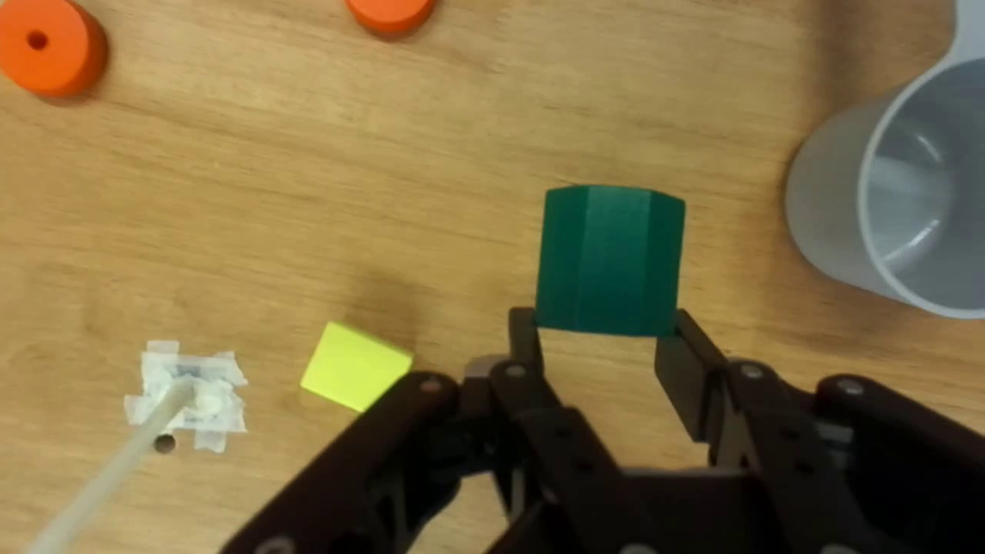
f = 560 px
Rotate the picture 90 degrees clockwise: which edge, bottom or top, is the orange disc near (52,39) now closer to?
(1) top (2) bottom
(1)
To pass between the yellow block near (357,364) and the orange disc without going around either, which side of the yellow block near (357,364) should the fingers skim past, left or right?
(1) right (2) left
(2)
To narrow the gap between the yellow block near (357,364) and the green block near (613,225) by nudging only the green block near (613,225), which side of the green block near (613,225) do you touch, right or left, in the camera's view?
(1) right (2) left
(1)
